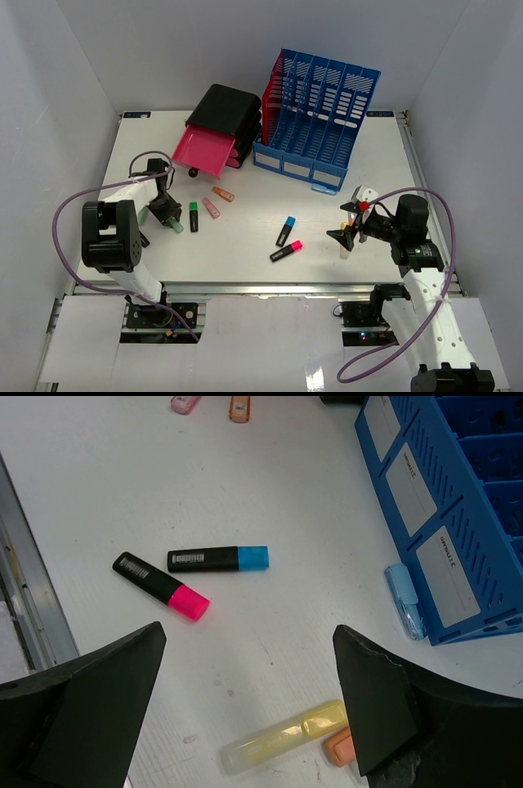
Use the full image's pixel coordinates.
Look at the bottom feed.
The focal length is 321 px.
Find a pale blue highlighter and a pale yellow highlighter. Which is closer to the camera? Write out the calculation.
Pale blue highlighter: pixel (406, 601), depth ≈ 33.8 cm
Pale yellow highlighter: pixel (286, 734), depth ≈ 27.9 cm
Compare the depths: 27.9 < 33.8
Closer to the camera: pale yellow highlighter
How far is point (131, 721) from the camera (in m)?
0.114
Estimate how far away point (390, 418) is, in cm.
35.2
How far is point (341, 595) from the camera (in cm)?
34.6
